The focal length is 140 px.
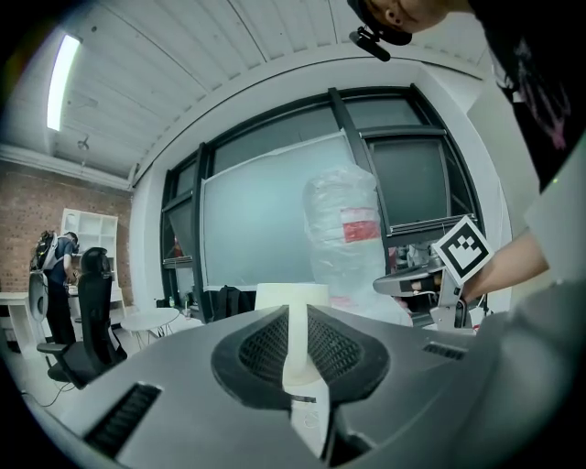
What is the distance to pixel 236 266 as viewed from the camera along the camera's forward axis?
1212mm

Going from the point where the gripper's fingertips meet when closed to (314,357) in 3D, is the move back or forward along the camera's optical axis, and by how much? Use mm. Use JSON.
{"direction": "back", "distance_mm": 23}

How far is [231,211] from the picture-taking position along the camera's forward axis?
127.5 centimetres

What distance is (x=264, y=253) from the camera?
114.0 centimetres

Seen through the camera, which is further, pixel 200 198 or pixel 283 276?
pixel 200 198

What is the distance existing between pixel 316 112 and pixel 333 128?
32.9 centimetres

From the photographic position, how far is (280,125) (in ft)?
4.194

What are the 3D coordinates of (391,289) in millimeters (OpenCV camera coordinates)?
(160, 89, 195)

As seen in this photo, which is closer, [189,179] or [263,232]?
[263,232]

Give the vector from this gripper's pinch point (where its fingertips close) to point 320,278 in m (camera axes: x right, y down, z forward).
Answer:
(0.075, 0.087, 0.321)

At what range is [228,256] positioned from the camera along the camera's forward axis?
124.7 centimetres

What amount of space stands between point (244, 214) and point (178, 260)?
1.114 m

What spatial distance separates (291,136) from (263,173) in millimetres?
494

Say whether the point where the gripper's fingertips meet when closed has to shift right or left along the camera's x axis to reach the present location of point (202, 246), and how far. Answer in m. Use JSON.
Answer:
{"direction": "left", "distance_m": 1.017}

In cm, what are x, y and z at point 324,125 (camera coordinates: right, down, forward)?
(28.7, -107.9, 113.7)

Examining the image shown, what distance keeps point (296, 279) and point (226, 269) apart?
2.302ft

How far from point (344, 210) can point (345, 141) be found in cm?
98.0

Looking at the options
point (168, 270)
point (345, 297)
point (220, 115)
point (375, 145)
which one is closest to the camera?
point (345, 297)

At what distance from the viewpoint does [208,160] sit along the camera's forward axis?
150.9 cm

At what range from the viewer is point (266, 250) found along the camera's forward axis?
1135mm

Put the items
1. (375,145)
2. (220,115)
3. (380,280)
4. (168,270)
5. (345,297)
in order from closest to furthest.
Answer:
(380,280) → (345,297) → (375,145) → (220,115) → (168,270)

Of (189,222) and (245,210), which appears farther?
(189,222)

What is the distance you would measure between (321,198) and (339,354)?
0.398m

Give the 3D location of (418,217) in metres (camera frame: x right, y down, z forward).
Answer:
(0.943, -0.137, 0.846)

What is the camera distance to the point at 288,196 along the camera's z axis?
1109 millimetres

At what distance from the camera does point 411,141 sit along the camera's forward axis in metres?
0.837

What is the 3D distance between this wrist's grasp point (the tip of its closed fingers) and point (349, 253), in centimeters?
30.1
